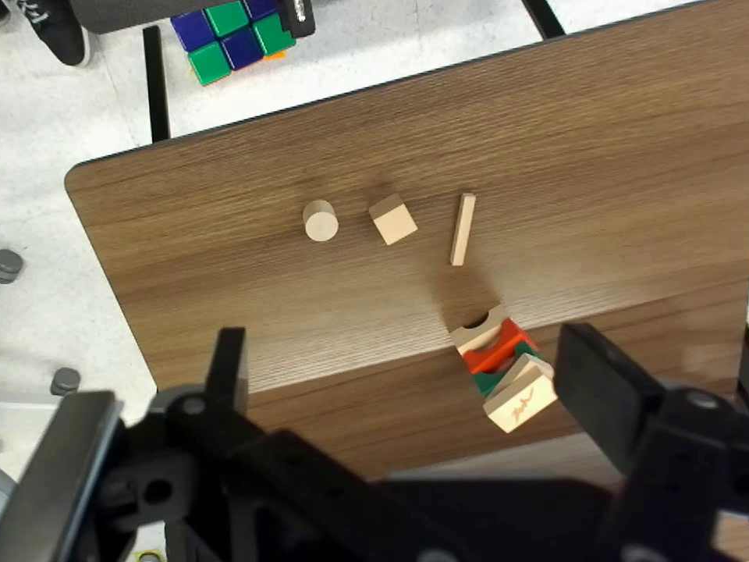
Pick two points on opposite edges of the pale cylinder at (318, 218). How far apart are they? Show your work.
Physical span: about 3.7 cm
Edge pixels: (313, 201), (326, 240)
Span in the image = sqrt((326 - 313)^2 + (240 - 201)^2) = 41 px
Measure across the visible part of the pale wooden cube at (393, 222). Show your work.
Physical span: about 3.8 cm
Edge pixels: (382, 201), (402, 237)
Span in the image = sqrt((402 - 382)^2 + (237 - 201)^2) = 41 px
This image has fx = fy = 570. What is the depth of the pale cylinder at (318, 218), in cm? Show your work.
Depth = focal length * physical span / span in the image = 570 * 3.7 / 41 = 51.4 cm
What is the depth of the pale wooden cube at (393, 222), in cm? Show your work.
Depth = focal length * physical span / span in the image = 570 * 3.8 / 41 = 52.8 cm
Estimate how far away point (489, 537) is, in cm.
8.1
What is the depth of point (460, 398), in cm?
65.1
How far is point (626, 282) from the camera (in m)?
0.585
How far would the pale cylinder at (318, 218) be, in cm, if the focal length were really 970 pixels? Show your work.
Depth = focal length * physical span / span in the image = 970 * 3.7 / 41 = 87.5 cm
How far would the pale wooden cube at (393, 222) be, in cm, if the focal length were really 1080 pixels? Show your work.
Depth = focal length * physical span / span in the image = 1080 * 3.8 / 41 = 100.1 cm
